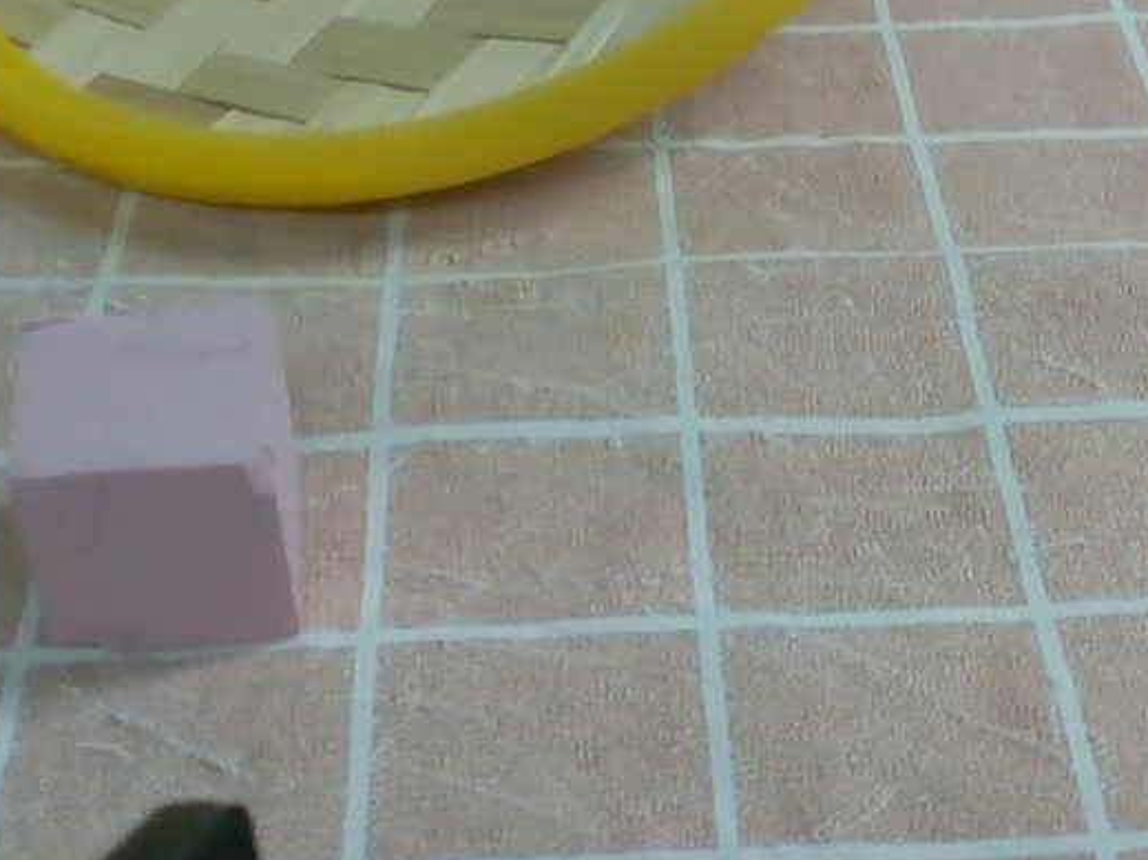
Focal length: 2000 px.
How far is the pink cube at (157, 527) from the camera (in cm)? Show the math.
True size: about 4.4 cm
Endpoints: (134, 313), (171, 652)
Size in pixels = sqrt((171 - 134)^2 + (652 - 313)^2) = 341 px
Distance from the camera = focal length * true size / size in pixels = 2000 * 4.4 / 341 = 25.8 cm
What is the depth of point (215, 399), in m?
0.24
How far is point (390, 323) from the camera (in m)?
0.31
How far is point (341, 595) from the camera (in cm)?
26.8
